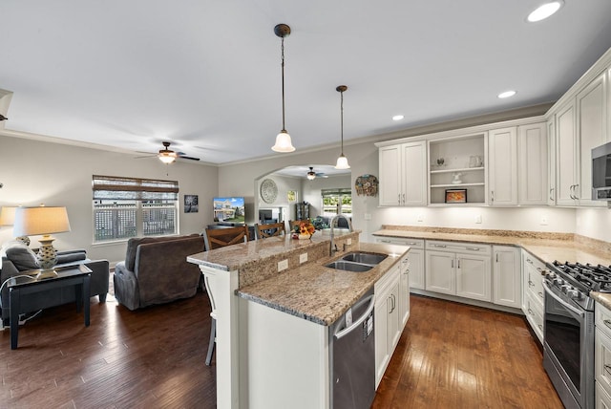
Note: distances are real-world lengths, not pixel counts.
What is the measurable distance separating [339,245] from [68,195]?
18.6ft

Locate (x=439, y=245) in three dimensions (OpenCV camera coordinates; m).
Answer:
(1.89, 0.57, 3.44)

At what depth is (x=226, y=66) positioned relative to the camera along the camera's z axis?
7.52 feet

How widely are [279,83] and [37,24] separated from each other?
6.03 ft

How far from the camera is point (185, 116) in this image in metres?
3.55

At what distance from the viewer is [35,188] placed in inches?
179

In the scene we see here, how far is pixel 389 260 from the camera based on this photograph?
2240mm

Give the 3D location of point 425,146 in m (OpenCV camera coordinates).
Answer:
(1.87, -0.90, 3.80)

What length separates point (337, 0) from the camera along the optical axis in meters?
1.53

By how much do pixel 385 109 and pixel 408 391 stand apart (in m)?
3.12

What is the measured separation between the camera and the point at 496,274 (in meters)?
3.09

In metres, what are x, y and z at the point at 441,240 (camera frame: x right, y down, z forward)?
(1.90, 0.50, 3.40)

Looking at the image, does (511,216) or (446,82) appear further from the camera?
(511,216)

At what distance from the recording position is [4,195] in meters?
4.23

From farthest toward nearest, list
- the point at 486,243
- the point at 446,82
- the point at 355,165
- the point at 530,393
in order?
the point at 355,165 → the point at 486,243 → the point at 446,82 → the point at 530,393

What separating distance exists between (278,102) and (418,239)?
8.98 ft

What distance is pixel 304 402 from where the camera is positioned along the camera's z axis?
1243 mm

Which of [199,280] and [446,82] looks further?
[199,280]

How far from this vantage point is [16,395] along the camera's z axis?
6.14 feet

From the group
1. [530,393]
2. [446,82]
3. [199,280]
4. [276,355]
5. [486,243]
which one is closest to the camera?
[276,355]

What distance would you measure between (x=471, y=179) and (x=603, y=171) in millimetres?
1960

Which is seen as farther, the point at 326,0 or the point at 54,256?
the point at 54,256

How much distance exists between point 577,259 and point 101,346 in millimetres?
4713
